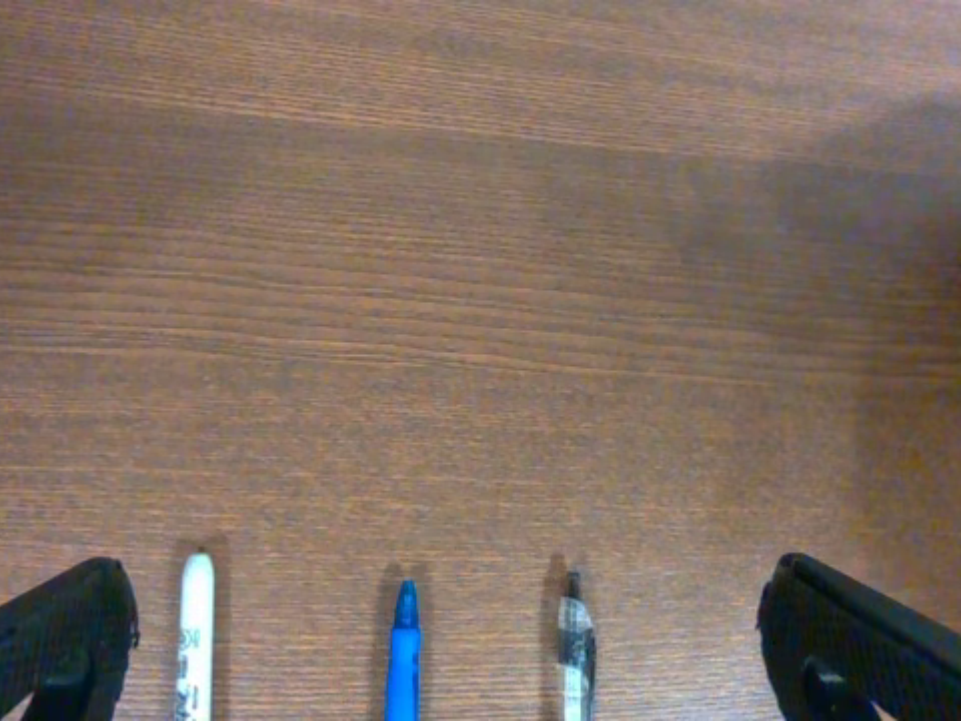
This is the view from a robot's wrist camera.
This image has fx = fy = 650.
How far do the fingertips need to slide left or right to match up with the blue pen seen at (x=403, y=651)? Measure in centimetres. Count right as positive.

-1.9

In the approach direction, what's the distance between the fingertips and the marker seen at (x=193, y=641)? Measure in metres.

0.089

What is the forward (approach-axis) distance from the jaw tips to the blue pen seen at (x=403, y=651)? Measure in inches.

3.6

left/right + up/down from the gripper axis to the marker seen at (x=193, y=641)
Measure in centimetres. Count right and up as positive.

-9.3, -11.6

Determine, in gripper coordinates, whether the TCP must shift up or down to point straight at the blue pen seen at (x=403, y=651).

down

